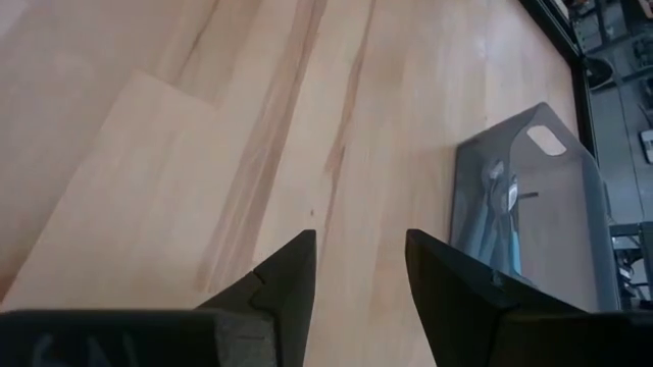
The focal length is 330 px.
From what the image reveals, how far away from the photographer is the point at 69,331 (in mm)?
35

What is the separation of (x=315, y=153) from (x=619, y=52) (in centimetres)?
437.3

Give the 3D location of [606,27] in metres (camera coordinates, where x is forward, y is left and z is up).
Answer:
(3.111, -2.635, 1.492)

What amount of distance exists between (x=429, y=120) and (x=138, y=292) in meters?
0.275

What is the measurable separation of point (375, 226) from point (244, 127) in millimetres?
119

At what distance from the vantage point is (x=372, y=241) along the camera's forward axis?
0.802 feet

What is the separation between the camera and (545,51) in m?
0.574

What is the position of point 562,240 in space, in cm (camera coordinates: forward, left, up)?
(33.7, -24.1, -5.7)

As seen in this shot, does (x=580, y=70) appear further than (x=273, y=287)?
Yes

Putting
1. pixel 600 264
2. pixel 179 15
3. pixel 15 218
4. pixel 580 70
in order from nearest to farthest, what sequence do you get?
pixel 15 218
pixel 179 15
pixel 600 264
pixel 580 70

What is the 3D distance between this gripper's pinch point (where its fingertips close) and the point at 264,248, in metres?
0.099

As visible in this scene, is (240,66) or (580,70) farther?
(580,70)

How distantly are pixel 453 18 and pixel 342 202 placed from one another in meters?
0.303

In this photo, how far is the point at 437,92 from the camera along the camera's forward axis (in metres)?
0.341

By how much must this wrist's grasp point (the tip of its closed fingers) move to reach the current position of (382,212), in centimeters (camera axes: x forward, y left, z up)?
(14.7, -3.1, -0.3)

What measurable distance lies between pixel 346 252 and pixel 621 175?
419.4 cm

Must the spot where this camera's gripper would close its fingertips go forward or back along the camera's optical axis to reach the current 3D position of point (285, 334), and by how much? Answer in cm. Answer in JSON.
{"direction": "back", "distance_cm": 4.5}

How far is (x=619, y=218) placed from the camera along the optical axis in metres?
2.967

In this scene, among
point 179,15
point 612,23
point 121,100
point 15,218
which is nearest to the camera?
point 15,218

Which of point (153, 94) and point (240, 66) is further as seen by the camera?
point (240, 66)

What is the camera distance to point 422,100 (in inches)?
12.69

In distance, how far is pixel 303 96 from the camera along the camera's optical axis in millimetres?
235

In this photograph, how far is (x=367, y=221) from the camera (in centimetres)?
24.6

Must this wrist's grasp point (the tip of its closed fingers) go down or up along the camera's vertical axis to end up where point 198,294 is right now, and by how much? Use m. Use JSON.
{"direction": "down", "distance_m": 0.037}

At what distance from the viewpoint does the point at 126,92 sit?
0.167m

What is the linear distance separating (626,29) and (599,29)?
332 mm

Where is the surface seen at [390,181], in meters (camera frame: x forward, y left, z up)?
(0.270, -0.050, 0.002)
